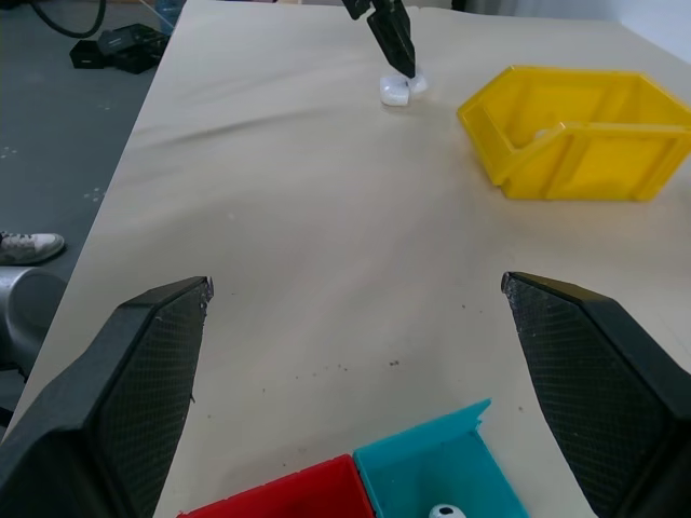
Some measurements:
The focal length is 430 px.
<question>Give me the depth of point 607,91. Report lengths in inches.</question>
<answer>Approx. 16.5 inches</answer>
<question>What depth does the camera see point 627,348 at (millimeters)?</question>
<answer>Approx. 65 millimeters</answer>
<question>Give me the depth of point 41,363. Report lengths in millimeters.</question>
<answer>Approx. 228 millimeters</answer>
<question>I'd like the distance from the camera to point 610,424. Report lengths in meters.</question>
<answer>Approx. 0.066 meters</answer>
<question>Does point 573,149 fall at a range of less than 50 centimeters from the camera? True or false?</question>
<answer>True</answer>
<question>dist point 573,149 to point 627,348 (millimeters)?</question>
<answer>Approx. 313 millimeters</answer>
